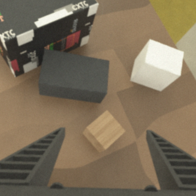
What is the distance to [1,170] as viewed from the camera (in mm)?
98

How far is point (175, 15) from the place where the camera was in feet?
3.959

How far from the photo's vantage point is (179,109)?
0.308 m

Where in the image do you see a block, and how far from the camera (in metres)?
(103,131), 0.244 metres

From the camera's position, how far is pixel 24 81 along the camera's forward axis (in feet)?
0.910

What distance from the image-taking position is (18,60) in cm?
24.6

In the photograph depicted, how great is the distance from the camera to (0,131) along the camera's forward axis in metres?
0.253

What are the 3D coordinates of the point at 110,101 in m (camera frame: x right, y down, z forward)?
(0.017, 0.004, 0.291)

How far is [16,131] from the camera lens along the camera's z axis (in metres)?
0.257

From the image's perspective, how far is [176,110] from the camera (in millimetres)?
306

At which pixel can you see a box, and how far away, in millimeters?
[35,23], 218 millimeters

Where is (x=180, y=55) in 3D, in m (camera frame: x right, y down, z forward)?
(0.100, -0.052, 0.272)

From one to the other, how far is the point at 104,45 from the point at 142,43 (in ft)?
0.194
